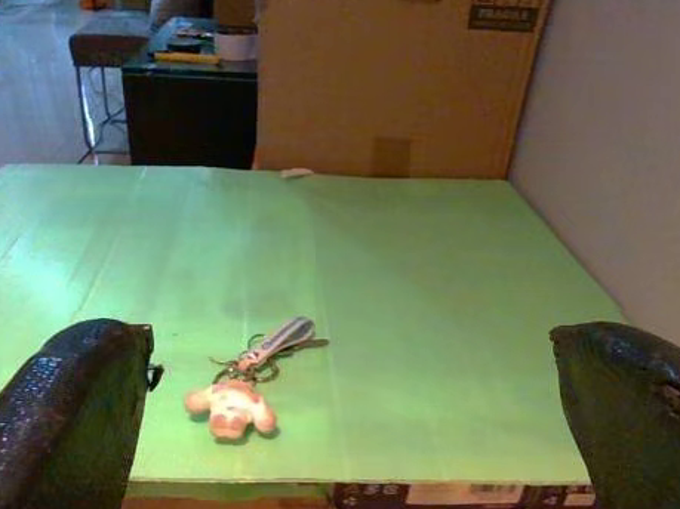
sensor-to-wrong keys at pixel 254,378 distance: 395 mm
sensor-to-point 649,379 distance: 78 mm
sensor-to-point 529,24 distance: 683 mm
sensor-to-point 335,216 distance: 641 mm
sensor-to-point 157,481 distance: 321 mm
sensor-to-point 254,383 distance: 393 mm
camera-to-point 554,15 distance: 676 mm
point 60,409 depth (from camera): 65 mm
